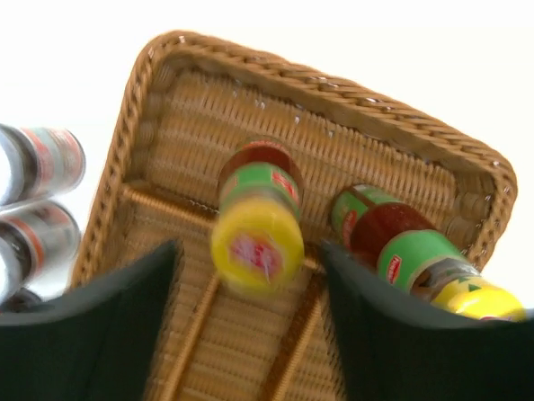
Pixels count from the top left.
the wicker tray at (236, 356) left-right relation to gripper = left
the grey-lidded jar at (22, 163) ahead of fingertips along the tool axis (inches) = 3.4
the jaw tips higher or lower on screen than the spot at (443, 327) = higher
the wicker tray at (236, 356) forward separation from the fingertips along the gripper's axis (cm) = 2.2
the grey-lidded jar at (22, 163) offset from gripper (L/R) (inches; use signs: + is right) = -6.1
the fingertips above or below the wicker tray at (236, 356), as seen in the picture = above
